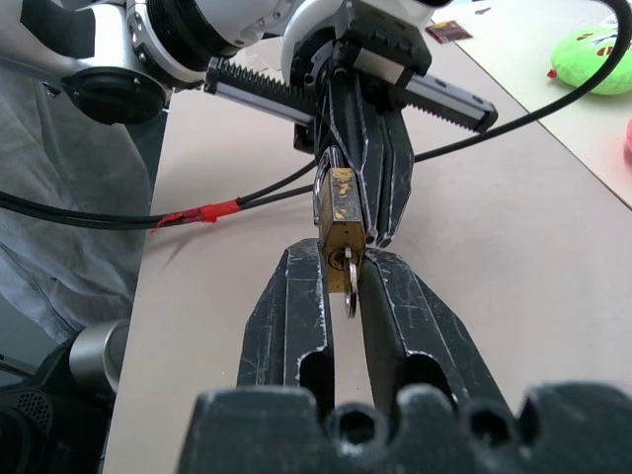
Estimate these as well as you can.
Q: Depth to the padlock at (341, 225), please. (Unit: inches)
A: about 3.6 inches
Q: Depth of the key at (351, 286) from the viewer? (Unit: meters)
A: about 0.091 meters
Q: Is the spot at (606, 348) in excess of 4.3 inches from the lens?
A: yes
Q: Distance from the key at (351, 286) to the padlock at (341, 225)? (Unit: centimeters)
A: about 1.4 centimeters
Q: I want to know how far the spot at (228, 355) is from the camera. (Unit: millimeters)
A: about 255 millimeters
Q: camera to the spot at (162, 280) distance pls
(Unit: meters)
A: about 0.302 meters
